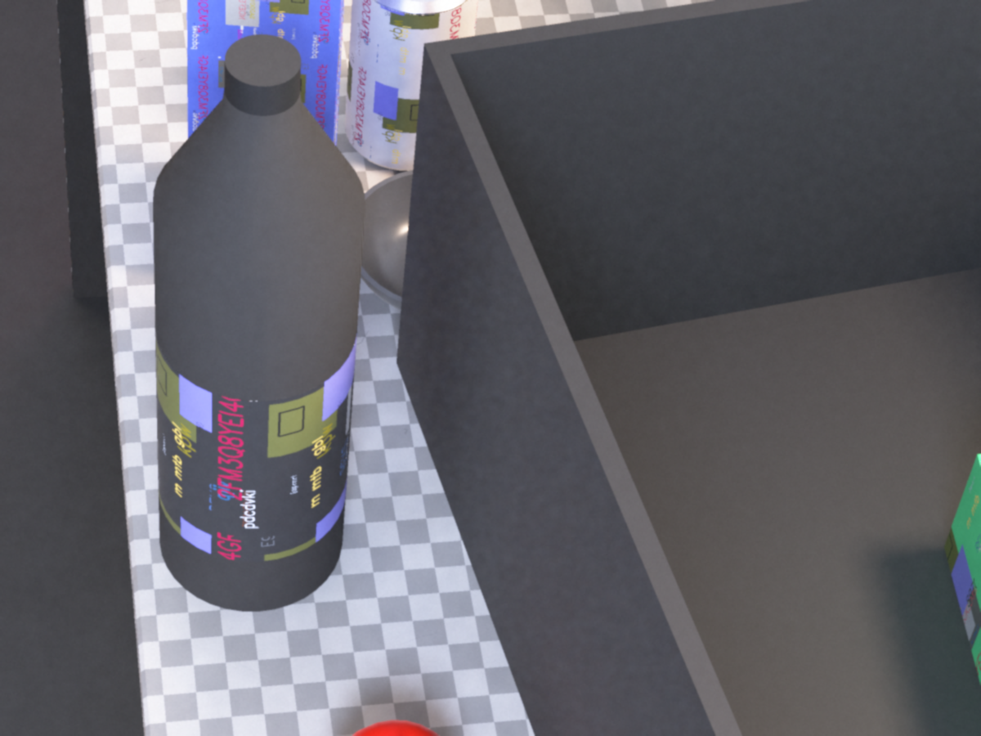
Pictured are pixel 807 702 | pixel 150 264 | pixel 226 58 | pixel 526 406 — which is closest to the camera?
pixel 226 58

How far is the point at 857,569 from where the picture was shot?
50.23 inches

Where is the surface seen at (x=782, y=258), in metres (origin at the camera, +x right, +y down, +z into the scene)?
(0.151, -0.057, 1.357)

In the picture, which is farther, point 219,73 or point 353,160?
point 353,160

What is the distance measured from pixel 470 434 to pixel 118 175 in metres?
0.30

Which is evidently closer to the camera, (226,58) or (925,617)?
(226,58)

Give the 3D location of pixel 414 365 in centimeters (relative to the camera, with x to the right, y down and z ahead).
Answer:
(-3.8, -0.1, 130.5)

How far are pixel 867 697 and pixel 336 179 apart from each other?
370 mm

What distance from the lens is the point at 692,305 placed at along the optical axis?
53.72 inches

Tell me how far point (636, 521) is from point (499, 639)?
0.24 meters

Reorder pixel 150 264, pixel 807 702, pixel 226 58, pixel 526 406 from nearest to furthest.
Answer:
pixel 226 58, pixel 526 406, pixel 807 702, pixel 150 264

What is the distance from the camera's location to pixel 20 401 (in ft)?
7.56

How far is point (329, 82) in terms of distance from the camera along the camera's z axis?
49.55 inches

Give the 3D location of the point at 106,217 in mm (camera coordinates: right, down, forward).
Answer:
(-204, -80, 1391)

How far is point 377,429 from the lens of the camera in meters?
1.31

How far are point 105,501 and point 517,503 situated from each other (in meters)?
1.14

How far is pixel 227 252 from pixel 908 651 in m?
0.40

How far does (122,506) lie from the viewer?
224.0 centimetres

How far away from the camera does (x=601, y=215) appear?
128.8 cm

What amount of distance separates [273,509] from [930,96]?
391mm

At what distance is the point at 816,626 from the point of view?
125.2cm

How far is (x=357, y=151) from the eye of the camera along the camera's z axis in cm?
143.2
